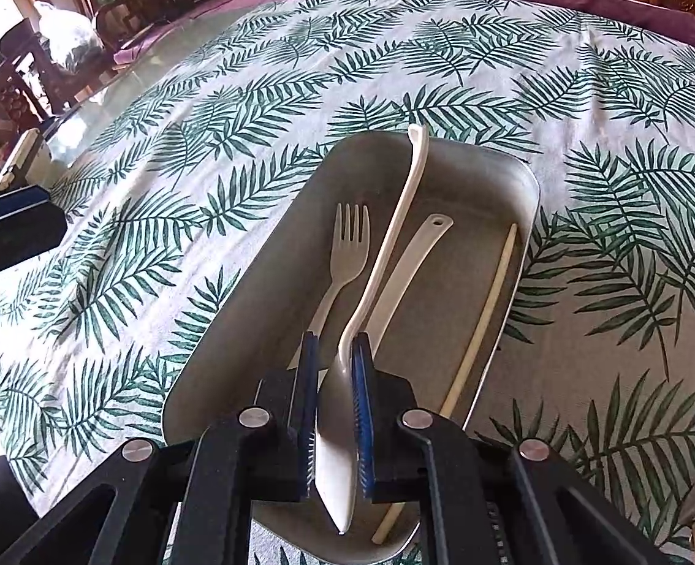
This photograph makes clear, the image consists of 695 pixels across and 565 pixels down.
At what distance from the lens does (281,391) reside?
94 millimetres

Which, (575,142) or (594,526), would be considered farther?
(575,142)

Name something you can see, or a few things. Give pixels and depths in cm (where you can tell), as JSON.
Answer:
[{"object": "white plastic fork", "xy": [345, 256], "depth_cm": 23.1}, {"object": "single pale chopstick", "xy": [483, 323], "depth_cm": 19.4}, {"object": "cream rice paddle", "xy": [413, 256]}, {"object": "grey metal tray", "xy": [514, 182], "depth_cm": 18.9}]

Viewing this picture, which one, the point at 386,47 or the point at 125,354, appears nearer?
the point at 125,354

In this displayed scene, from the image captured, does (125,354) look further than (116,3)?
No

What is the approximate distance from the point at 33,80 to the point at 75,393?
65.67 inches

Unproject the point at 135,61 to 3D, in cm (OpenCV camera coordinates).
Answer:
(-47.5, -48.6, 63.9)

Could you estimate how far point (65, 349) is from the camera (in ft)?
0.835

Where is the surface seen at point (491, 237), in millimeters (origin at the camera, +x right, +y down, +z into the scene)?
(89, -27, 221)

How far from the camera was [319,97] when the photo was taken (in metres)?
0.349

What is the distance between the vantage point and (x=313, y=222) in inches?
8.55

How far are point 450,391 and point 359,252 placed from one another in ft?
0.326

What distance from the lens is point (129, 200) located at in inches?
13.06

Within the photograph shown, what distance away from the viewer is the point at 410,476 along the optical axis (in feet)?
0.236

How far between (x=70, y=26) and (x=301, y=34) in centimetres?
158.3

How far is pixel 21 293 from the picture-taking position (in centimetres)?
31.2

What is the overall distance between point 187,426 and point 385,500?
12.6cm

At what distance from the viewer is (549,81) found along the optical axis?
29.2cm
